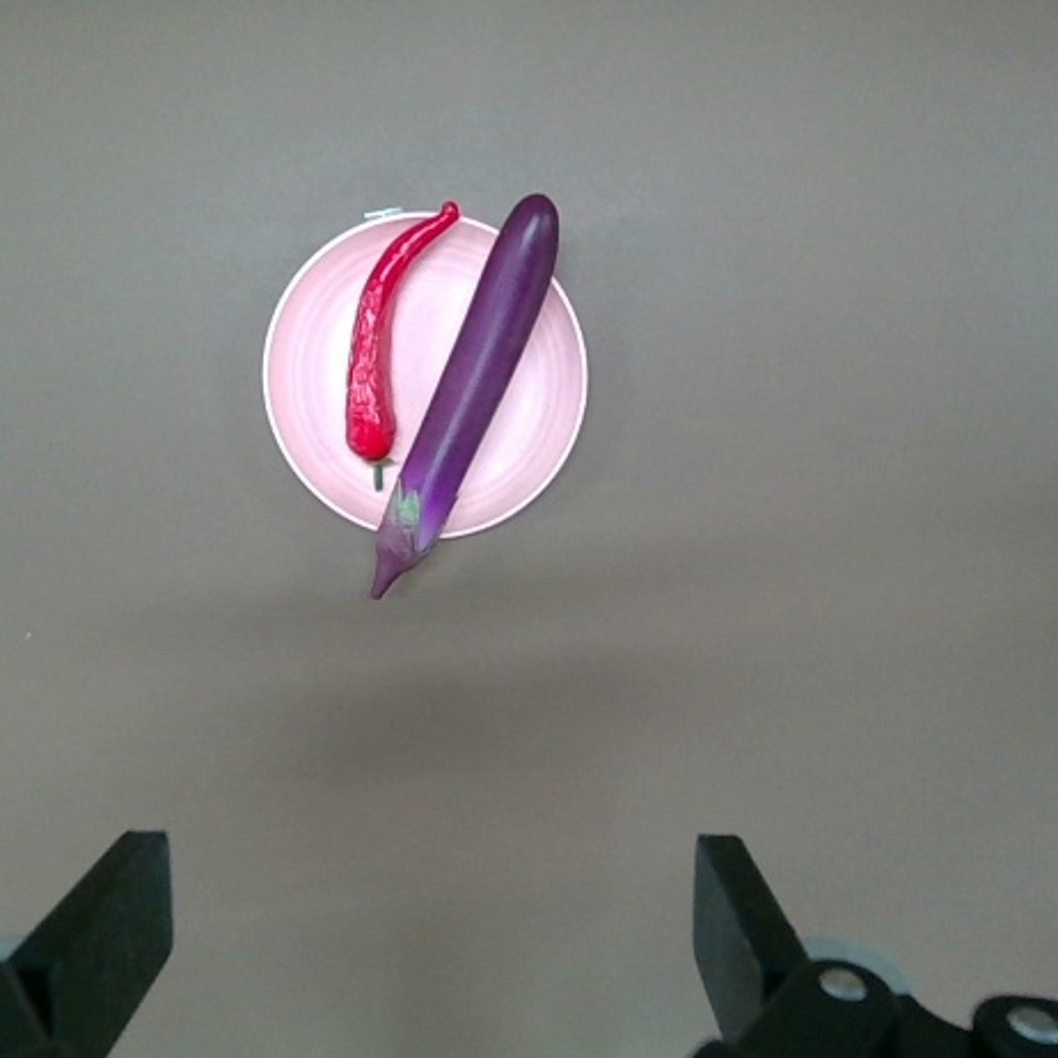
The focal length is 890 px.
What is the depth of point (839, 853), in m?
0.627
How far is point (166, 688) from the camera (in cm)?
58.7
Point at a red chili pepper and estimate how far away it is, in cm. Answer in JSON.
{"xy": [372, 399], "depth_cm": 53.5}
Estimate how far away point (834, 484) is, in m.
0.588
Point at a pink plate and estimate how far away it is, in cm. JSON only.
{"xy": [305, 360], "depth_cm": 54.9}
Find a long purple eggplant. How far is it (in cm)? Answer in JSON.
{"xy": [518, 269], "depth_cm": 50.0}
